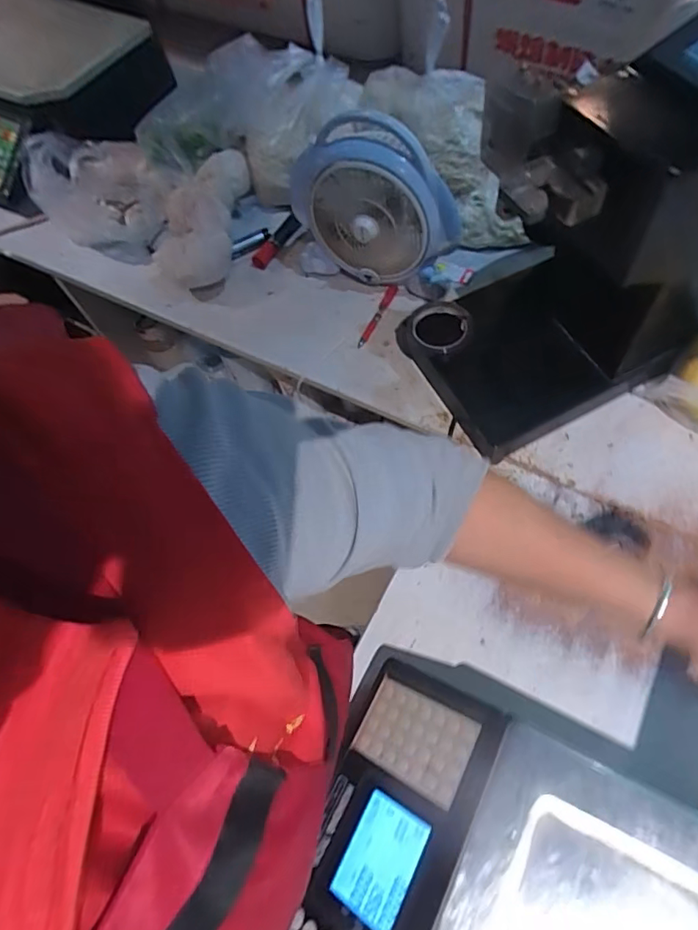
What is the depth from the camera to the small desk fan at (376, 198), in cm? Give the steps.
Edge pixels: (323, 127), (423, 268)
Real size parallel to the image plane ≈ 25.7 cm
Size in the image = √((423 − 323)² + (268 − 127)²) = 173 px
Focal length ≈ 530 px
Depth = focal length × real size / size in the image = 530 × 25.7 / 173 = 78.7 cm
